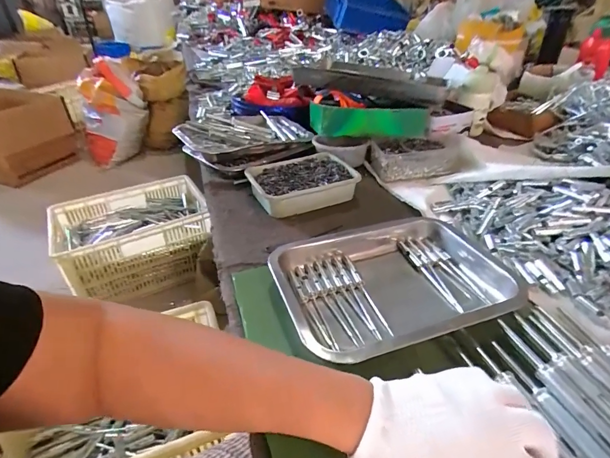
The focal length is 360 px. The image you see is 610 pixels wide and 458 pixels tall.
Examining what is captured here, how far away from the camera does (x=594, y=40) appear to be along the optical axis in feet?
3.219

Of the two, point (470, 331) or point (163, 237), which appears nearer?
point (470, 331)

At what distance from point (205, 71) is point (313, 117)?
88.0 cm

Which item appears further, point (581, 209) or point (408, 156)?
point (408, 156)

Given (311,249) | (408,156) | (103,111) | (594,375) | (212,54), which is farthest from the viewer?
(103,111)

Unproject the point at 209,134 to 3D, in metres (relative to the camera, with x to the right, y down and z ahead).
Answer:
(-0.191, -0.190, 0.723)

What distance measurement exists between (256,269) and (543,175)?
17.51 inches

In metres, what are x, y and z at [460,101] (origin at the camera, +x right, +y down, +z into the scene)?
(0.355, -0.292, 0.826)

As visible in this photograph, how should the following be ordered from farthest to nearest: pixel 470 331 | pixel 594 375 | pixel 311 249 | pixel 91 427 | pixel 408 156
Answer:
pixel 91 427 → pixel 408 156 → pixel 311 249 → pixel 470 331 → pixel 594 375

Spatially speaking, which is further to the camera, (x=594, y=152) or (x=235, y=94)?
(x=235, y=94)

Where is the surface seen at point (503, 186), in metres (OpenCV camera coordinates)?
(0.311, -0.067, 0.564)

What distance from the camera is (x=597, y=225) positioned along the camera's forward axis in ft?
1.543

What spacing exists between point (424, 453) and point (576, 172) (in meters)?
0.473

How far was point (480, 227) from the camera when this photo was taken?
0.524 meters

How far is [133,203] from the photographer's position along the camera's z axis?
1249 millimetres

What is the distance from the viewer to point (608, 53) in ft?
3.191

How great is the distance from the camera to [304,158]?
0.666m

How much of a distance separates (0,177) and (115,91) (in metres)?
0.758

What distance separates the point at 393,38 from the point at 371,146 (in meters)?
0.523

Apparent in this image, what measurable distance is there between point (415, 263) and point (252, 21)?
51.00 inches

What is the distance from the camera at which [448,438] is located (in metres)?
0.235

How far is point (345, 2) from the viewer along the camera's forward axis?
1.699 m

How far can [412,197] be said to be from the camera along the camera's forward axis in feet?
2.014
